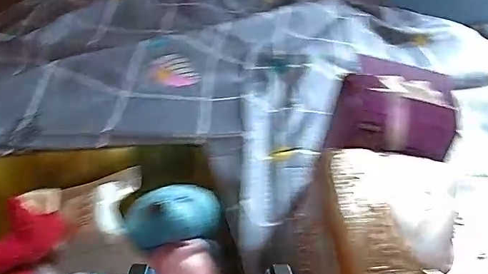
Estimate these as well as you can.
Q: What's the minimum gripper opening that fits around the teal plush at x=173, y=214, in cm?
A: Roughly 4.1 centimetres.
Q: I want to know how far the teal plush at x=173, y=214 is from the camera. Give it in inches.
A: Roughly 11.8 inches.
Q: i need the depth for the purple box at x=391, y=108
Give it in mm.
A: Roughly 314 millimetres.
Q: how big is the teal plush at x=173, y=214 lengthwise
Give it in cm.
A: Roughly 7.2 centimetres.
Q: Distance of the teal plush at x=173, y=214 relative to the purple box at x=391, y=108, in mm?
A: Roughly 182 millimetres.
